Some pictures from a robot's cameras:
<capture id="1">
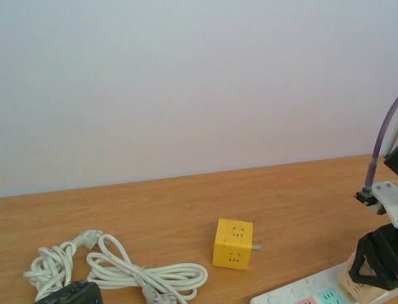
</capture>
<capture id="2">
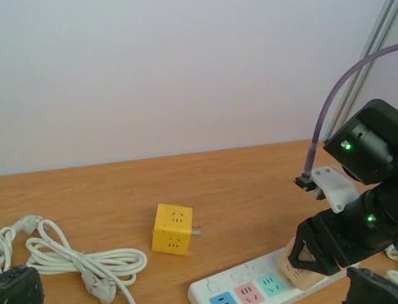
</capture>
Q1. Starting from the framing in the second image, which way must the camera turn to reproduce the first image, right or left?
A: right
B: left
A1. B

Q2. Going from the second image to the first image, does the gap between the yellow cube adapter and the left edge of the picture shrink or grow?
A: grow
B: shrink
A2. A

